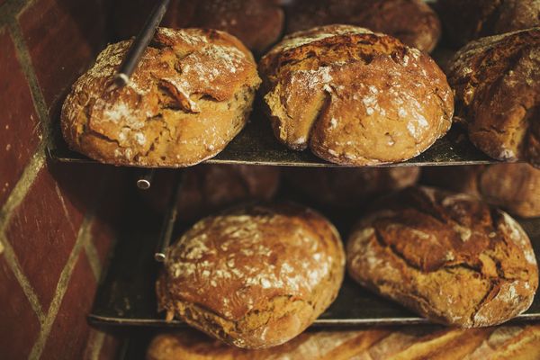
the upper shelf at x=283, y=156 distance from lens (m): 0.781
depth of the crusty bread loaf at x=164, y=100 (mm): 748
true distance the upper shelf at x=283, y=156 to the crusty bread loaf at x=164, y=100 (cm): 15.1
